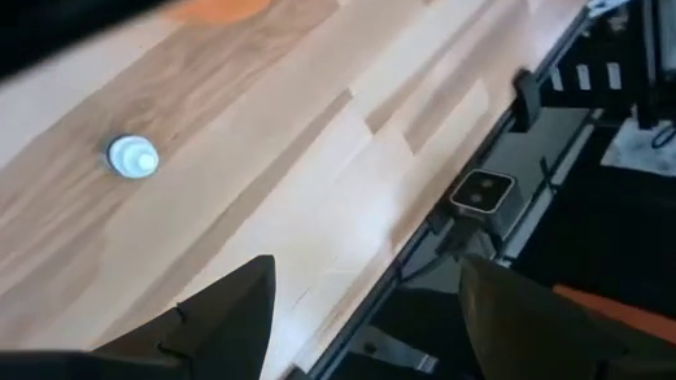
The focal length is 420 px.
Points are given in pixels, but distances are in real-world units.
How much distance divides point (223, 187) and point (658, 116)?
72.0cm

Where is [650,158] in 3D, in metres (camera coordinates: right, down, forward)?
(1.734, -0.172, 2.339)

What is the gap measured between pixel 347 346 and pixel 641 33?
2.002 ft

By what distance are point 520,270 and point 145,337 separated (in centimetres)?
238.1

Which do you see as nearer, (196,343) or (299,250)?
(196,343)

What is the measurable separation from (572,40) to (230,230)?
1.529 ft

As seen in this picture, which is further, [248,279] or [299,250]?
[299,250]

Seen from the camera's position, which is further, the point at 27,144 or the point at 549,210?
the point at 549,210

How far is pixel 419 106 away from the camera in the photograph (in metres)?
0.344

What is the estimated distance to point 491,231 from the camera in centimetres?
35.2

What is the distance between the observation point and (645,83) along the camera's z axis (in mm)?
644

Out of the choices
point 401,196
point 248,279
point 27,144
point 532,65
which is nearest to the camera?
point 248,279

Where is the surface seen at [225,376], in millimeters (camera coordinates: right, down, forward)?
(-19, 32, 70)

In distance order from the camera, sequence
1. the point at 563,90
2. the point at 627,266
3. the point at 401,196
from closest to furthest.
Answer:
1. the point at 401,196
2. the point at 563,90
3. the point at 627,266

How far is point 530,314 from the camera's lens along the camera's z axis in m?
0.074

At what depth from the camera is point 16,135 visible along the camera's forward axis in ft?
0.588

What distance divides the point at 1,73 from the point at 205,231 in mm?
119

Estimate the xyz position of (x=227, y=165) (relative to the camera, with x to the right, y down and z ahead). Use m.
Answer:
(-0.064, -0.014, 0.245)

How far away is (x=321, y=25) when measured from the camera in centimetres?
27.1

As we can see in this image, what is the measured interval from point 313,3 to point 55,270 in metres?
0.207

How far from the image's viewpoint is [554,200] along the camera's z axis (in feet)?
7.988

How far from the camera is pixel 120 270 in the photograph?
0.215 m

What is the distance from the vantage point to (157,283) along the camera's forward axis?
0.750ft
